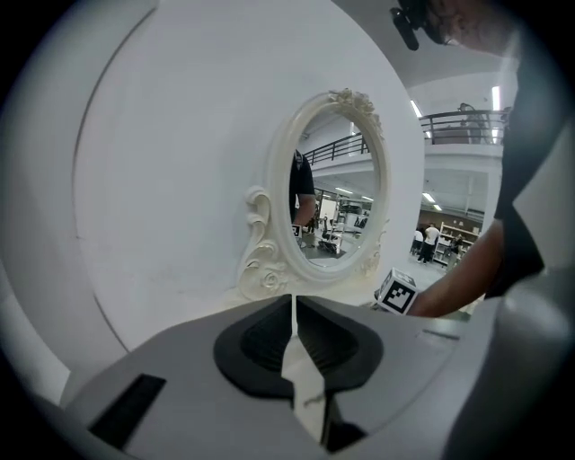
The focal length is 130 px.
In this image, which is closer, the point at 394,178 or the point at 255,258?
the point at 255,258

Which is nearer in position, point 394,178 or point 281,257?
point 281,257

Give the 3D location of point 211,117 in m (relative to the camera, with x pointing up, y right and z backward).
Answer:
(0.276, -0.194, -0.249)

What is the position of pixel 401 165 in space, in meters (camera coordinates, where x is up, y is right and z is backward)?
(0.343, 0.599, -0.574)

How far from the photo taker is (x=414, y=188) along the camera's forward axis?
731mm

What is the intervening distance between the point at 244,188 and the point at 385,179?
0.579 meters

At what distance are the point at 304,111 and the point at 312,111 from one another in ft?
0.086

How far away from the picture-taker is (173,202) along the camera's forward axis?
266 millimetres

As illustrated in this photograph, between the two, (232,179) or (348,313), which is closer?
(348,313)

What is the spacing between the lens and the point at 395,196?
0.588 m

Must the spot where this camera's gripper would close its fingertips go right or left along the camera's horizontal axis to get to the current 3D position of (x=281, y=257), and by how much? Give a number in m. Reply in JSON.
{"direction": "left", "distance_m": 0.033}

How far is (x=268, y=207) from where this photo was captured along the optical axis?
1.050ft

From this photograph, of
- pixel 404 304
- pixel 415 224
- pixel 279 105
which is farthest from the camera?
pixel 415 224

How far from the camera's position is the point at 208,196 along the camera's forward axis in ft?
0.985

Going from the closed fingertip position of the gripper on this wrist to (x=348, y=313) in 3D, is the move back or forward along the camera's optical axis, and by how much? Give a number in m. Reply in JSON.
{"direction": "back", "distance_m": 0.039}

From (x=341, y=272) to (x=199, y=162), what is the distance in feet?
1.920

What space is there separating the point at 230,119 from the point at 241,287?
439 mm

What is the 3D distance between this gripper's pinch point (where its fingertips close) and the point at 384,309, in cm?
25.3

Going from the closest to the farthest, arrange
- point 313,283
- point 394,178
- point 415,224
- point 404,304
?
1. point 404,304
2. point 313,283
3. point 394,178
4. point 415,224

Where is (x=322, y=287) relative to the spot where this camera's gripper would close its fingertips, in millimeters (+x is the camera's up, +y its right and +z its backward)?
(-173, 115, -386)

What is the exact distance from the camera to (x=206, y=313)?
0.352m

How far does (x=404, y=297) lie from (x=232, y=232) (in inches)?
16.81

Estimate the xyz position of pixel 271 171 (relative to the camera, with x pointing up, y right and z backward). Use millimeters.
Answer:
(137, -44, -303)

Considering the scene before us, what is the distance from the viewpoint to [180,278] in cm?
30.5

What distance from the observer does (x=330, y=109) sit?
331mm

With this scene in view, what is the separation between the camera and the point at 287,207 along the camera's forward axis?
337 millimetres

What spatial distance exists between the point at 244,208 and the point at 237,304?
27.5 cm
